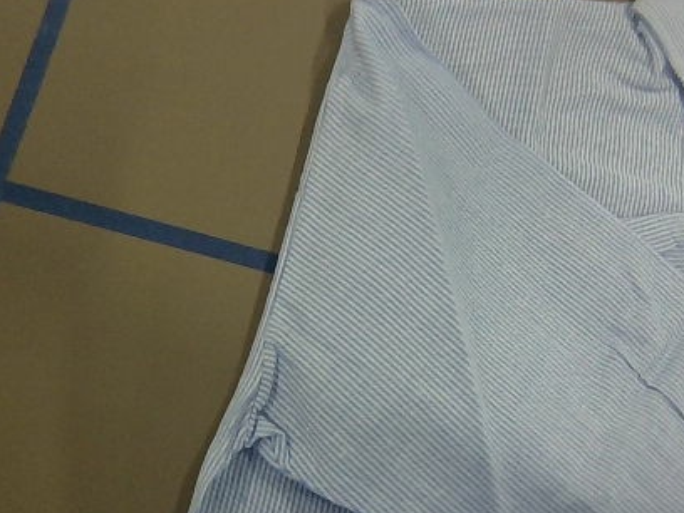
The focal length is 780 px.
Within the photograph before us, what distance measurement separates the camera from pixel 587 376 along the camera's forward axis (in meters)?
0.377

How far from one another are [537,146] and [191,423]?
0.222m

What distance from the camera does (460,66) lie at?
412 millimetres

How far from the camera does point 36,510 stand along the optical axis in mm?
314

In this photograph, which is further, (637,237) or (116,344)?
(637,237)

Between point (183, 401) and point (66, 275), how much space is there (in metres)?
0.076

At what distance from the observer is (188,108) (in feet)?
1.233

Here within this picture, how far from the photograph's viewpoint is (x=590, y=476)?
1.193ft

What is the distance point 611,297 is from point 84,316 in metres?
0.251

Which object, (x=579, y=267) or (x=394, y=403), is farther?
(x=579, y=267)

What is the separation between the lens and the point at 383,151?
15.36 inches

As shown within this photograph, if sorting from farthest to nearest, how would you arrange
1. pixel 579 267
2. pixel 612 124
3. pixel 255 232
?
pixel 612 124 → pixel 579 267 → pixel 255 232

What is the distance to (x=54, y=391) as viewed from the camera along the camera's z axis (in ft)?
1.077

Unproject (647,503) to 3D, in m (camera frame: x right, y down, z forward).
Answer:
(0.143, 0.116, 0.365)

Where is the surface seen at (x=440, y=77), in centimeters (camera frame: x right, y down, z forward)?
(5.0, -9.2, 40.7)

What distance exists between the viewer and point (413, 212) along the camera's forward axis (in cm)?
38.4

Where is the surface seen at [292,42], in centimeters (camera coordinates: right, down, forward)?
(-2.5, -10.7, 39.6)

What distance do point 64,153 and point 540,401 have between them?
250 mm

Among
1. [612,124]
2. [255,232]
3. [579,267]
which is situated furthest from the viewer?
[612,124]

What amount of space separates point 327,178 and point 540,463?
168 mm

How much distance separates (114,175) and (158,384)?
9.9 cm

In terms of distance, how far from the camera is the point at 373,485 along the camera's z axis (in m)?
0.343

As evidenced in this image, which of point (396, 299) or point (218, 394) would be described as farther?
point (396, 299)
